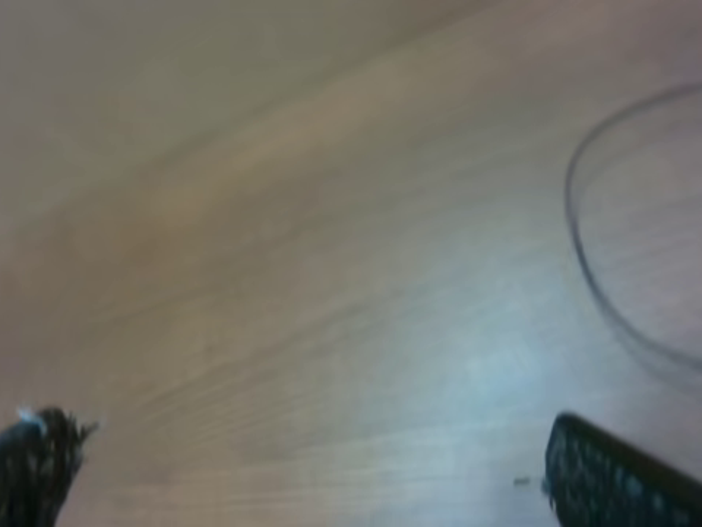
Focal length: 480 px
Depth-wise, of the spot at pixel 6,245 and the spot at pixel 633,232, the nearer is the spot at pixel 633,232.
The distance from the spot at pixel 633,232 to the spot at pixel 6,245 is 77.9 centimeters.
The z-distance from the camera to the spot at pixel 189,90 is 48.6 centimeters.
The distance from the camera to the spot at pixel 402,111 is 49.4 centimeters.
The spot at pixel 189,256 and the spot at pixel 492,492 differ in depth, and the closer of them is the spot at pixel 492,492.
